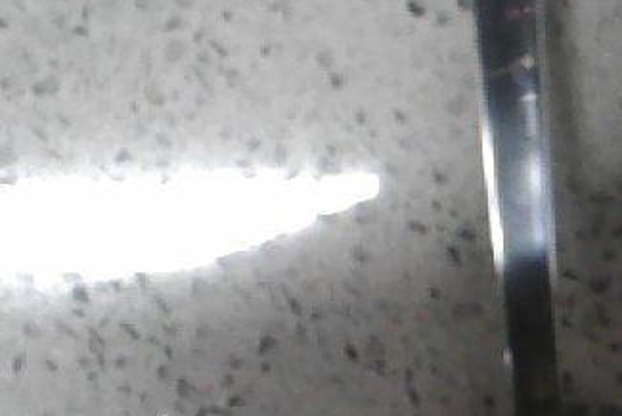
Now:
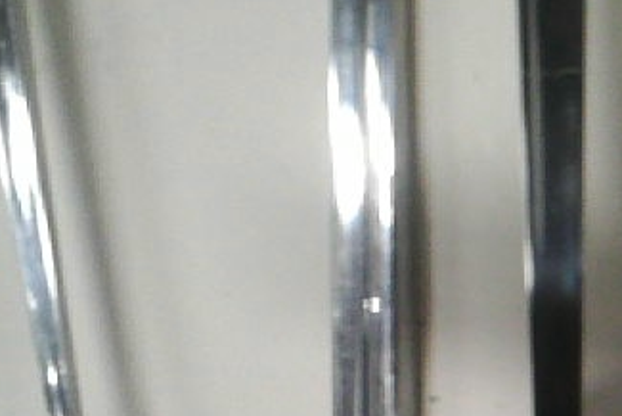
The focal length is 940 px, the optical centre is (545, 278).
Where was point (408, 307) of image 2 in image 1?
out of view
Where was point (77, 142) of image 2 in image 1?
out of view
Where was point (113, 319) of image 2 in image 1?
out of view
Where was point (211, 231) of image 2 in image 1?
out of view
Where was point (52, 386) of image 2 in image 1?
out of view
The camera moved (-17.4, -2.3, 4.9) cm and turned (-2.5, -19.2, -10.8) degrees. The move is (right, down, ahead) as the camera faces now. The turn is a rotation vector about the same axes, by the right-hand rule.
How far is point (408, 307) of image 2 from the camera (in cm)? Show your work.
Same point in image 1: out of view, so can't triangulate
Depth ~ 13.7 cm
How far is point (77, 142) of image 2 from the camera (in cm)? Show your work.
Same point in image 1: out of view, so can't triangulate
Depth ~ 14.7 cm
